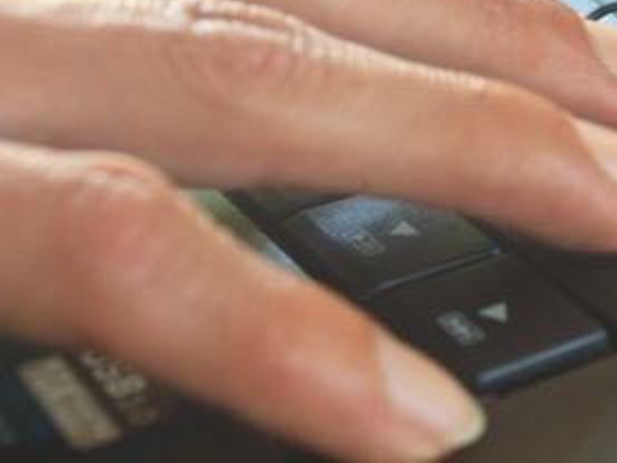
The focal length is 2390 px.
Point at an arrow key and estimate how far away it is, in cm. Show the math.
Pixel: (493, 323)
Opposite edges: (373, 306), (604, 341)
Size in the image = sqrt((604 - 373)**2 + (341 - 306)**2) = 234 px
Real size ~ 2.0 cm
Depth = focal length * real size / size in the image = 2390 * 2.0 / 234 = 20.4 cm
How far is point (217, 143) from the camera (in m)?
0.215
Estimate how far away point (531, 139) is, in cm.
21.6
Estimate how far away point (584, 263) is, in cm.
21.6
